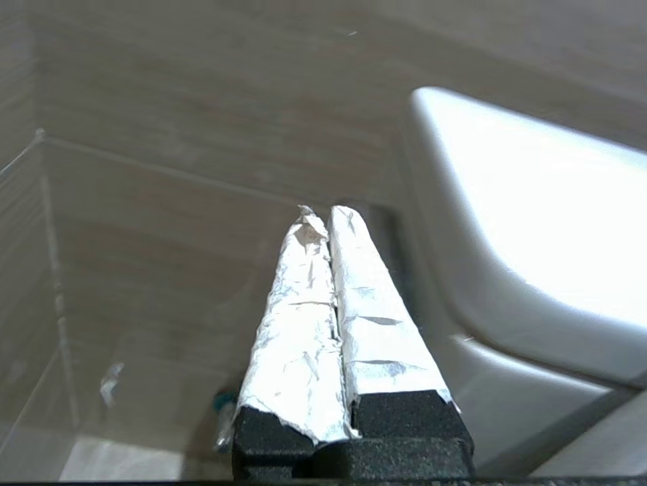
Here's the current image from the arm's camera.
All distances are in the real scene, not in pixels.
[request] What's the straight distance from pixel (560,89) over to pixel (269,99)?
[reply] approx. 26.9 cm
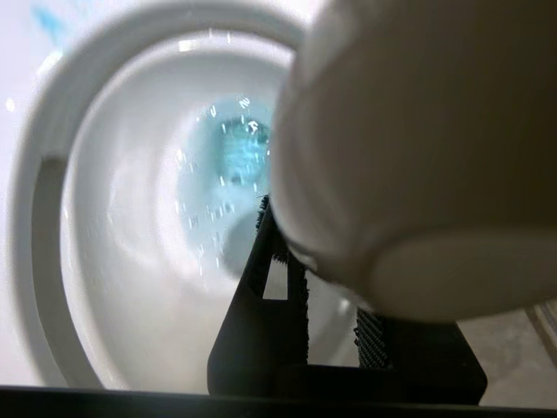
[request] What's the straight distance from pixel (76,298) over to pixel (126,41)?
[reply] approx. 22.6 cm
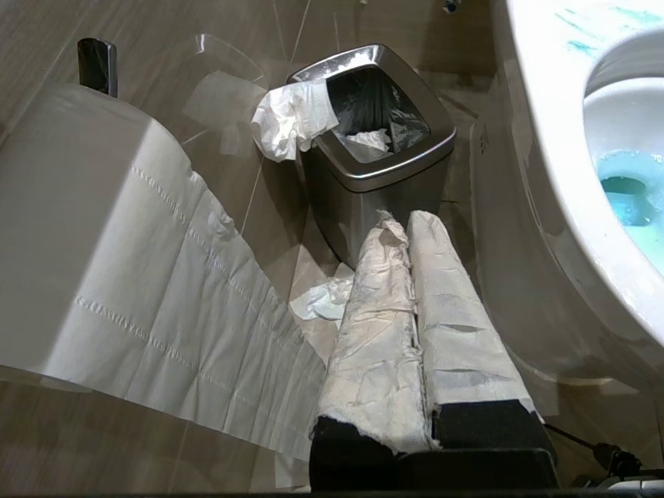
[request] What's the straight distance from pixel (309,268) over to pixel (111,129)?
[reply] approx. 65.4 cm
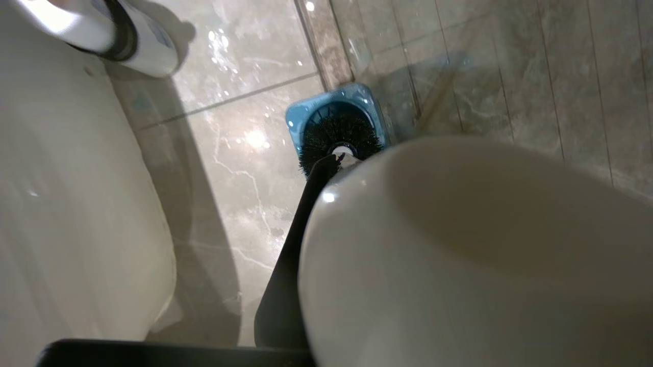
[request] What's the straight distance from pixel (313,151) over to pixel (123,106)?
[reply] approx. 33.7 cm
